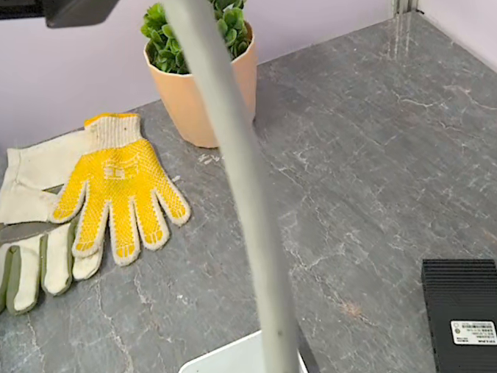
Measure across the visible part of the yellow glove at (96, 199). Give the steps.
True span ~ 13.4 cm
Endpoints: (57, 221), (159, 164)
Span in pixels = sqrt((159 - 57)**2 + (221 - 164)**2) = 117 px
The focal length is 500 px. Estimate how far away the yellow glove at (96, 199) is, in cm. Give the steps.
Depth = focal length * true span / span in pixels = 500 * 13.4 / 117 = 57.3 cm
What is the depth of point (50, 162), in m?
0.661
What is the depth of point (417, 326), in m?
0.461
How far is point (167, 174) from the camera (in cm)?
63.0
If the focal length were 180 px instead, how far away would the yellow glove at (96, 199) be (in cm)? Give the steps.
Depth = focal length * true span / span in pixels = 180 * 13.4 / 117 = 20.6 cm
